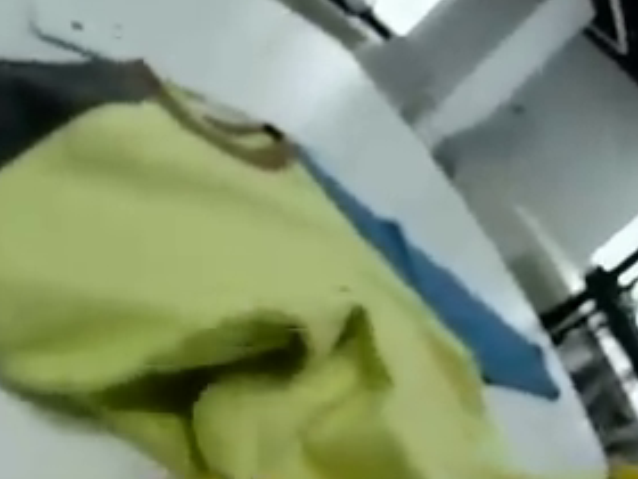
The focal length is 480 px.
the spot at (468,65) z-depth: 3.9 m
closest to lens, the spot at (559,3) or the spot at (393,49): the spot at (393,49)
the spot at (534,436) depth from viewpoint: 0.4 m
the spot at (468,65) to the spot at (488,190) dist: 1.3 m
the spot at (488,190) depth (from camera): 4.7 m
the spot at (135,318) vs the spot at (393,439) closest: the spot at (135,318)
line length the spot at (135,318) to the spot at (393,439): 0.1 m
